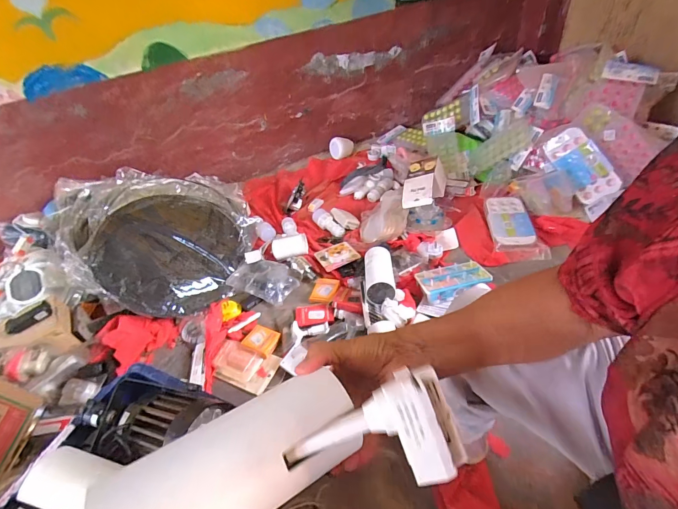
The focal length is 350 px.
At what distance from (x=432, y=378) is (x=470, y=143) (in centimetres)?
142.8

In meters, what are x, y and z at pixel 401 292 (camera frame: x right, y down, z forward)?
(0.171, 0.105, 0.947)

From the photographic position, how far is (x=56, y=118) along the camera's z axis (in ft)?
3.90

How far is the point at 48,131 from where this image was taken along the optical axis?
120.7cm

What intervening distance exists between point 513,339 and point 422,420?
0.15 metres

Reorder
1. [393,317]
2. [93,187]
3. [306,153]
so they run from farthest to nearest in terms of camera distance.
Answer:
[306,153]
[93,187]
[393,317]

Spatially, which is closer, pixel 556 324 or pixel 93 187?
pixel 556 324

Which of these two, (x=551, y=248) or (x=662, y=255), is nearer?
(x=662, y=255)

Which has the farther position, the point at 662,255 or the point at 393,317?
the point at 393,317

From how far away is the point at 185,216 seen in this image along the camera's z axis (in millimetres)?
1154

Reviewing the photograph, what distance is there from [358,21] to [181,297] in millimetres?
1332

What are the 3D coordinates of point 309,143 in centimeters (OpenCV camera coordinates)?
(-13.5, -51.0, 159.8)

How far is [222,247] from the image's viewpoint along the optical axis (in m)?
1.14

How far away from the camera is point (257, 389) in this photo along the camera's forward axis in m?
0.85

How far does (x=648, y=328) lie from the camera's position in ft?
0.77

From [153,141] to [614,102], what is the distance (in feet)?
5.44

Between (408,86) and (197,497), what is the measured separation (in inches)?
71.57

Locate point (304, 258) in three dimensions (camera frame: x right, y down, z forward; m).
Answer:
(-0.112, 0.013, 1.109)

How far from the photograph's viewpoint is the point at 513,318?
332 mm

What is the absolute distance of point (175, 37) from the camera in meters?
1.14

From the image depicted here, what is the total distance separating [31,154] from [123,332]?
2.599ft

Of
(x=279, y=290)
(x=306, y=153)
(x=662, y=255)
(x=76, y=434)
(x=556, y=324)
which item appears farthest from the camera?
(x=306, y=153)

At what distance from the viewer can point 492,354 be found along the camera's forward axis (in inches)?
13.16
